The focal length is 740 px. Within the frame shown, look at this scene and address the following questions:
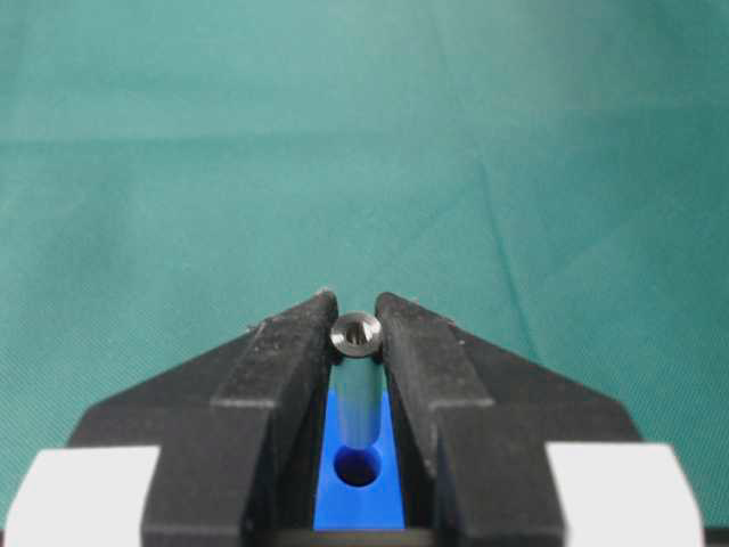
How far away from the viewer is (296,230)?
311mm

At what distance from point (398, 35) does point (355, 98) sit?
0.055 meters

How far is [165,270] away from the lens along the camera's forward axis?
296 mm

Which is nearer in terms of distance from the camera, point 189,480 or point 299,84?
point 189,480

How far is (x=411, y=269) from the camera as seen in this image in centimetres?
30.3

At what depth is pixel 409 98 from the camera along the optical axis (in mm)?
362

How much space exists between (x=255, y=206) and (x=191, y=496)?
10.04 inches

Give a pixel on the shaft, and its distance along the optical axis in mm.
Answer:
(355, 382), 158 mm

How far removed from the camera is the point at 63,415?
0.259 m

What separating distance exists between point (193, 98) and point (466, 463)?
311 millimetres

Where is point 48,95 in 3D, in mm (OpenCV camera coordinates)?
(-147, -89, 349)

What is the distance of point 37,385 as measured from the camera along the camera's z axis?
0.867 feet

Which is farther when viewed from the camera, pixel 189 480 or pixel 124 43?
pixel 124 43

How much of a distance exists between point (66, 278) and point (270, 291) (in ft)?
0.263

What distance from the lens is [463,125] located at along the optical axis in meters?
0.353

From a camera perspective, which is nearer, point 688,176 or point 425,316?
point 425,316

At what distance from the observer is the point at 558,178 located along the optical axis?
0.337 metres

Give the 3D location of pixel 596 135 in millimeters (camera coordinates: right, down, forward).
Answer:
(113, -71, 355)
